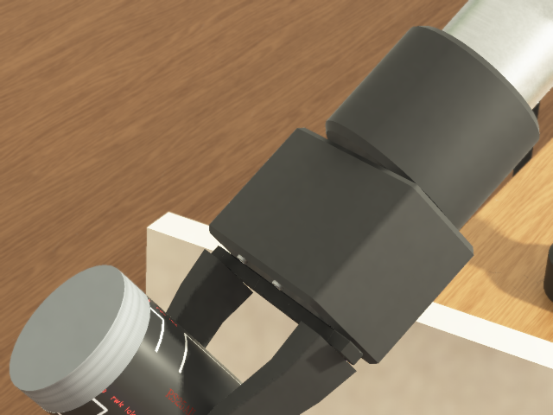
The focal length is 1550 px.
Give me the range from the camera to the spot at pixel (260,305). [cm] No need to be exact.
The depth is 77 cm.
Please tell me the depth of the spot at pixel (216,47) as seen from the camera. [cm] No need to be exact.
329 cm, roughly.
What distance is there between the spot at pixel (285,287) and the spot at pixel (42,405), in cm? No need to be exact.
10 cm or so.
As seen in the photo, which lies farther from the camera: the spot at pixel (42,405) or the spot at pixel (255,169)?
It would be the spot at pixel (255,169).
Is the gap between the camera and the spot at pixel (366,196) smaller than 29 cm?
no
